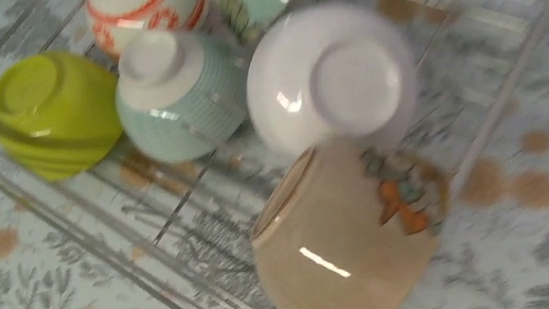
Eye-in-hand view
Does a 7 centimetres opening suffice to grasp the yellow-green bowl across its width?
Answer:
No.
